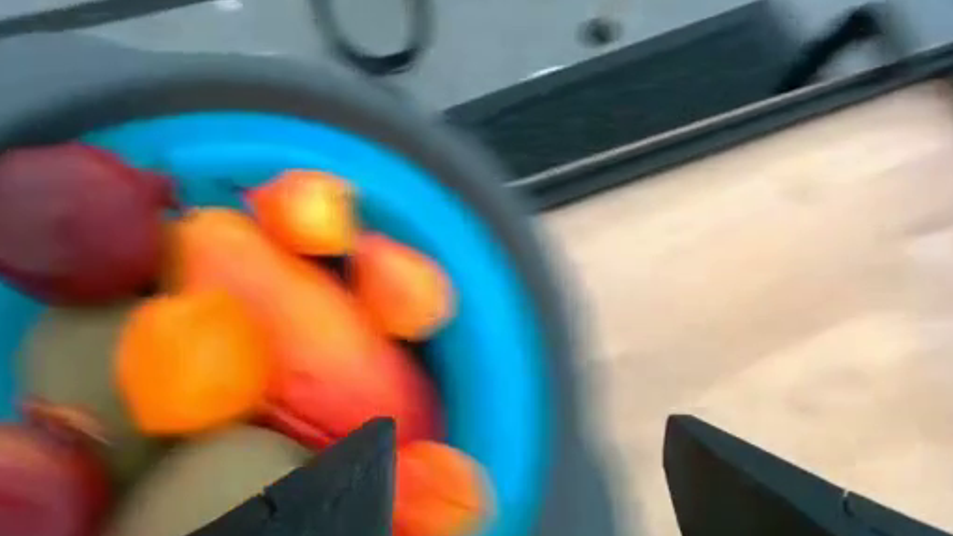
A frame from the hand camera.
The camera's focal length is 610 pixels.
**Question:** How wide should I open the fingers to get around the fruit? Roughly is fine.
**Answer:** Around 39 millimetres.

**Question:** For the log: distance between the blue bowl @ column 514, row 391 and the fruit @ column 225, row 363? Roughly is fine.
**Answer:** Around 85 millimetres.

**Question:** Could you figure out which of the blue bowl and the fruit is farther away?
**Answer:** The blue bowl.

